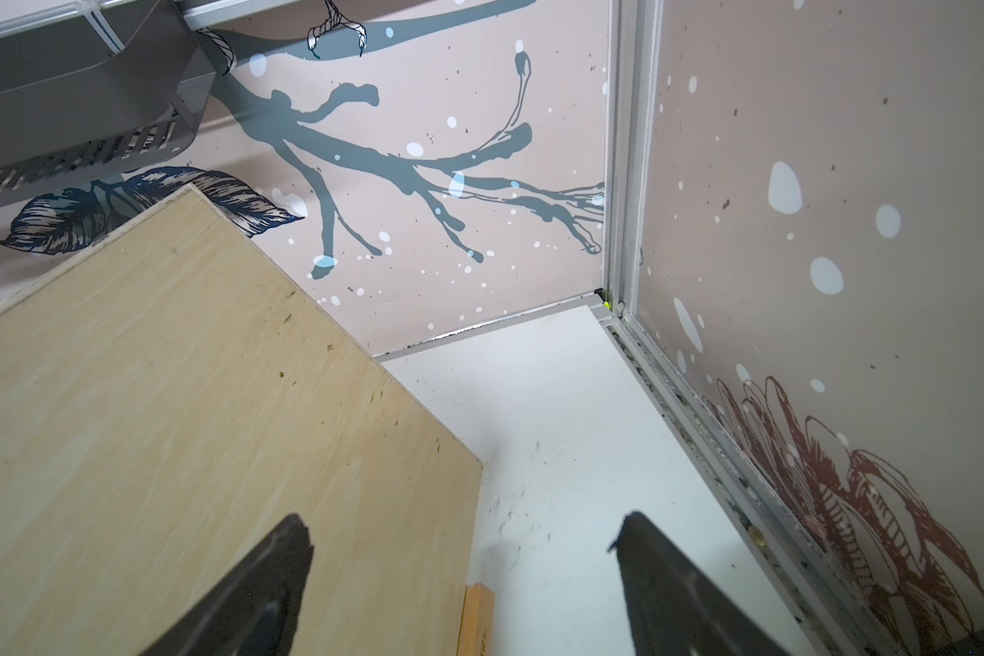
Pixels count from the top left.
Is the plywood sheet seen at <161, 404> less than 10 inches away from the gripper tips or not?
yes
